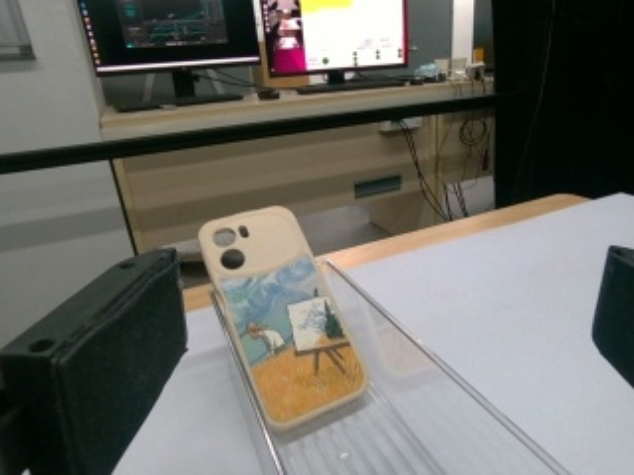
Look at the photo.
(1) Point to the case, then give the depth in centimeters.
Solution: <288, 327>, 31.2 cm
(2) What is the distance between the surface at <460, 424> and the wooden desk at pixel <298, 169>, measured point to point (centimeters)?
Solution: 134.9
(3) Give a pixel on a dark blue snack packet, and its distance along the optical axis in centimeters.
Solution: Dark blue snack packet not found
